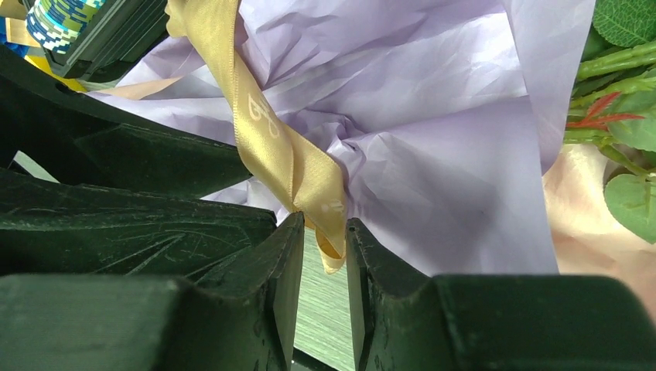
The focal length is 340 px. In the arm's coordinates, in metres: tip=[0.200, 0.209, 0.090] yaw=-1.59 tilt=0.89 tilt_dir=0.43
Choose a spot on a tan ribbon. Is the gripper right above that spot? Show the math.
Tan ribbon: at (292, 166)
Going straight down, the gripper lands at: (323, 224)
Offset right in the image ~ -0.009 m
Offset up in the image ~ 0.026 m
Image right, in the arm's axes = (cos(yaw), sin(yaw)) = (cos(-1.59), sin(-1.59)) = (-0.019, -1.000)
Image up, in the arm's axes = (-sin(yaw), cos(yaw)) = (1.000, -0.019)
Move = offset right * image right + offset up * image up = -0.009 * (-0.019, -1.000) + 0.026 * (1.000, -0.019) = (0.026, 0.009) m
Target = tip + move = (0.200, 0.209) + (0.026, 0.009) = (0.226, 0.218) m
Length of the move = sqrt(0.026**2 + 0.009**2) = 0.028 m
Lined up (within 0.02 m)? 0.028 >= 0.02, so no
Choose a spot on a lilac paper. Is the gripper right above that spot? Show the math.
Lilac paper: at (397, 79)
Going straight down, the gripper lands at: (323, 224)
Offset right in the image ~ 0.020 m
Offset up in the image ~ 0.069 m
Image right, in the arm's axes = (cos(yaw), sin(yaw)) = (cos(-1.59), sin(-1.59)) = (-0.019, -1.000)
Image up, in the arm's axes = (-sin(yaw), cos(yaw)) = (1.000, -0.019)
Move = offset right * image right + offset up * image up = 0.020 * (-0.019, -1.000) + 0.069 * (1.000, -0.019) = (0.069, -0.021) m
Target = tip + move = (0.200, 0.209) + (0.069, -0.021) = (0.269, 0.188) m
Length of the move = sqrt(0.069**2 + (-0.021)**2) = 0.072 m
Lined up (within 0.02 m)? 0.072 >= 0.02, so no
